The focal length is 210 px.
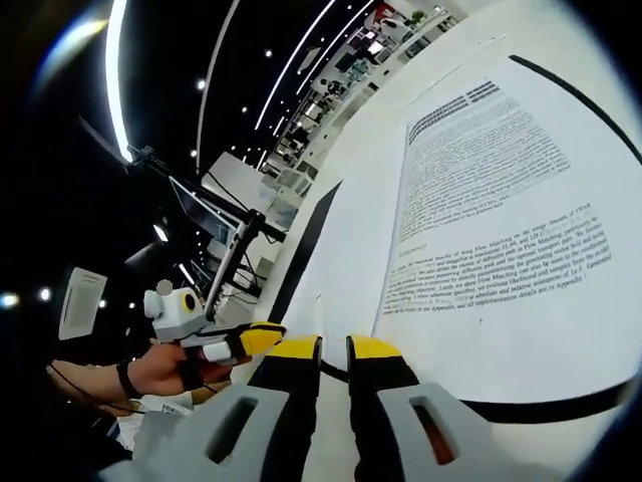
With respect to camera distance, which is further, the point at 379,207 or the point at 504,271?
the point at 379,207

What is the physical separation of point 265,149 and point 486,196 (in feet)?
19.099

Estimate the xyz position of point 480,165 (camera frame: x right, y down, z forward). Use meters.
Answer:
(0.099, -0.052, 0.105)

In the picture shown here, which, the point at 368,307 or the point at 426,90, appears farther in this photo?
the point at 426,90

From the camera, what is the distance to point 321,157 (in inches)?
103.91

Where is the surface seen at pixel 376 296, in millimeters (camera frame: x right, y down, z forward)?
(33, 35, 141)

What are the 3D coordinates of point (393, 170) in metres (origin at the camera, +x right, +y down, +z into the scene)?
(0.072, -0.084, 0.219)

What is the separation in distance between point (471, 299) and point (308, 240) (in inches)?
13.11

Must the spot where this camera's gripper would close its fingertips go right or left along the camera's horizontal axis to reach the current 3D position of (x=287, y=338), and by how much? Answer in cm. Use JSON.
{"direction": "left", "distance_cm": 5.4}

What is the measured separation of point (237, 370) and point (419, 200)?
497 millimetres

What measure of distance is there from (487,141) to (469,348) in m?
0.134

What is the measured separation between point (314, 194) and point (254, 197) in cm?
399.8

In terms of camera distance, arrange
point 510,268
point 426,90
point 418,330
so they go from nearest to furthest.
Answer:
point 510,268, point 418,330, point 426,90

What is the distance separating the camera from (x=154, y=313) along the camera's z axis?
0.643 ft

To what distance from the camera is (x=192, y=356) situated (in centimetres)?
20.0

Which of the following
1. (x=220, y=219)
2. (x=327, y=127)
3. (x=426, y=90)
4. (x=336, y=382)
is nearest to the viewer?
(x=336, y=382)

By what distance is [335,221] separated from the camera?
1.011 feet

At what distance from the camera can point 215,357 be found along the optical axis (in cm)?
19.7

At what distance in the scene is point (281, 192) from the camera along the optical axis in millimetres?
3504

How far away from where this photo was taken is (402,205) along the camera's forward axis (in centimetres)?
16.8

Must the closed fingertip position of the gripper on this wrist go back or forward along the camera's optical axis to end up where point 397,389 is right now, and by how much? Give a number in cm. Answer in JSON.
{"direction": "back", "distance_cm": 6.5}

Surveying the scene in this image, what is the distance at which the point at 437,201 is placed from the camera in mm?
131

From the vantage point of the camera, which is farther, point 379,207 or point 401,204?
point 379,207

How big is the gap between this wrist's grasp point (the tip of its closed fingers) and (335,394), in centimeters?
4.9

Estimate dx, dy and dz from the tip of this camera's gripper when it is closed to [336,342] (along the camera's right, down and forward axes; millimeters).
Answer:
(2, 13, 25)

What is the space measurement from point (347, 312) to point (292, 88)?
6.255 m

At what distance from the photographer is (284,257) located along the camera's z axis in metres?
0.512
